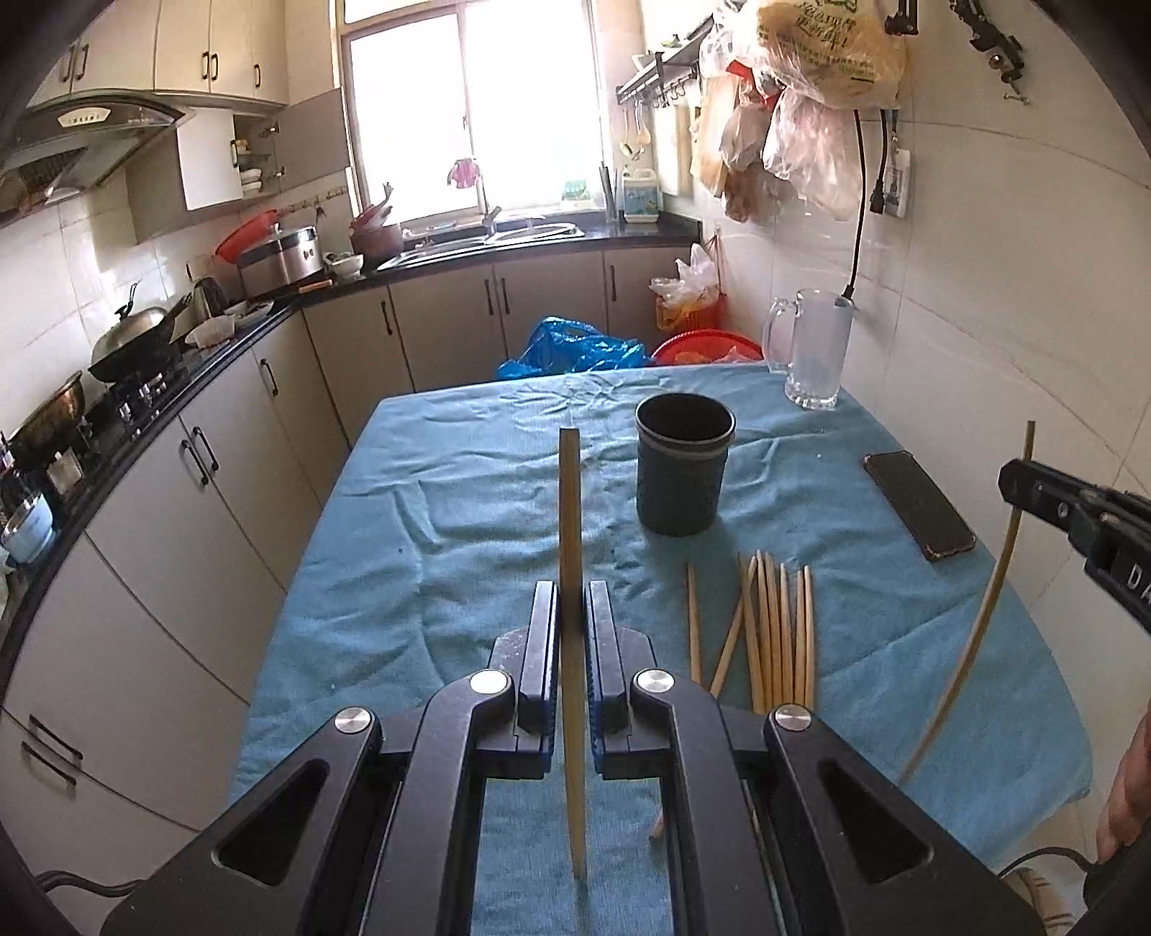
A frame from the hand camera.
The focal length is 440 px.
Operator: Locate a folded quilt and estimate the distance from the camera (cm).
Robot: Not in view.
Operator: Measure the width of the dark empty cup from the image. [cm]
Robot: Approx. 7.2 cm.
